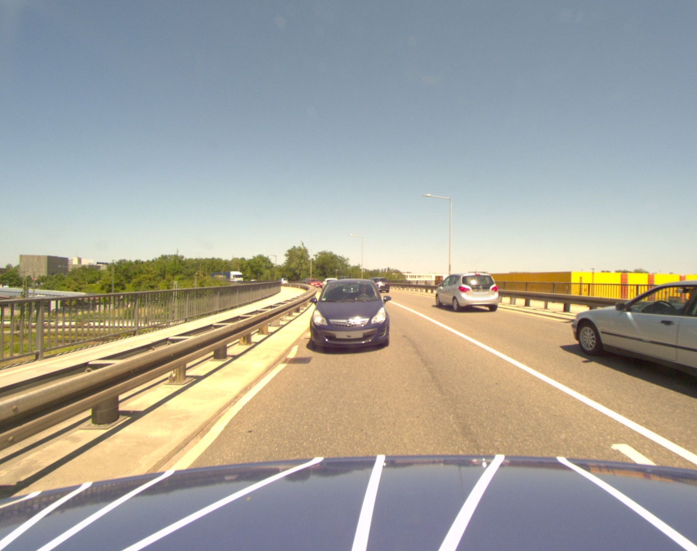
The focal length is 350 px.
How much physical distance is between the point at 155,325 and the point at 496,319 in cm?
1046

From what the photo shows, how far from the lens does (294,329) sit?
1067 cm

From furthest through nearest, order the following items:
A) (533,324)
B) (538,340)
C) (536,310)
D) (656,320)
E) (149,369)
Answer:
(536,310)
(533,324)
(538,340)
(656,320)
(149,369)

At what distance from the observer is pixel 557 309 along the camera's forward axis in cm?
1390

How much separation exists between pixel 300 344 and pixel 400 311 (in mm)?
7891

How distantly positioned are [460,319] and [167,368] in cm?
1024

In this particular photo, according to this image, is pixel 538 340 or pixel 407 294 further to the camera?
pixel 407 294

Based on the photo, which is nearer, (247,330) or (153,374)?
(153,374)

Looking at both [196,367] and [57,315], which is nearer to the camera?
[196,367]

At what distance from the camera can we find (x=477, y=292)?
1265 centimetres

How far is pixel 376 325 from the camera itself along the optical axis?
7.15 m

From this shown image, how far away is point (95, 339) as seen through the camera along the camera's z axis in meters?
7.27

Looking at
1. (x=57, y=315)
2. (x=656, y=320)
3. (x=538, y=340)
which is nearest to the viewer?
(x=656, y=320)

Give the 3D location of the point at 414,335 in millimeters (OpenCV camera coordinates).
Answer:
(1819, 1640, 9361)

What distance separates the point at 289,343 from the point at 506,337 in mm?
5417

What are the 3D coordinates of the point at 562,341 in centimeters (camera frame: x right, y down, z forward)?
(504, 156, 777)

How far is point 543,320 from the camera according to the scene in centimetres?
1125

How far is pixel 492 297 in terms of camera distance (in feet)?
41.7

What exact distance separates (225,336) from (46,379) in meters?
2.48

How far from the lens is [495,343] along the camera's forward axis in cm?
796

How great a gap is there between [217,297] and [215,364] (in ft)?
24.4

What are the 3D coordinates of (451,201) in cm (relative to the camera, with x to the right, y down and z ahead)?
(950, -671, 3127)

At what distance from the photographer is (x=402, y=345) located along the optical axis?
8.20 m
